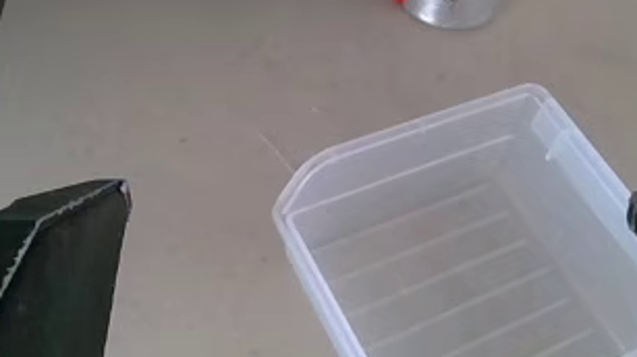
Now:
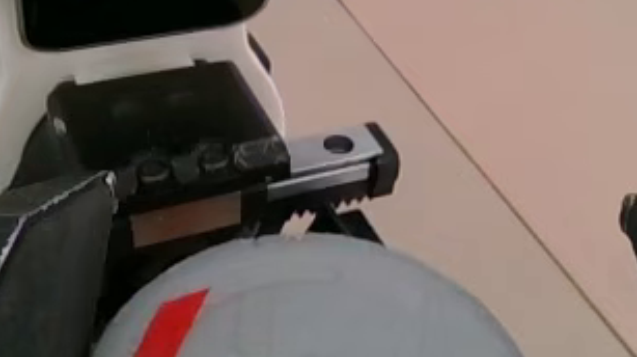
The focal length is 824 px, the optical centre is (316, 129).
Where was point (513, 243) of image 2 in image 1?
out of view
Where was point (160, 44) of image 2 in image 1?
out of view
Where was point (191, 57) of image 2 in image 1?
out of view
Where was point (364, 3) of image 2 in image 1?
out of view
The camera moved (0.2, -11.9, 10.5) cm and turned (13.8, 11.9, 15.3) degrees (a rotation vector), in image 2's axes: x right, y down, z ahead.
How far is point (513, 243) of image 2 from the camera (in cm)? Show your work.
Match in image 1: out of view, so can't triangulate
Depth by eye ≈ 42.0 cm
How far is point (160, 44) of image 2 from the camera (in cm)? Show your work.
Match in image 1: out of view, so can't triangulate
Depth by eye ≈ 14.9 cm
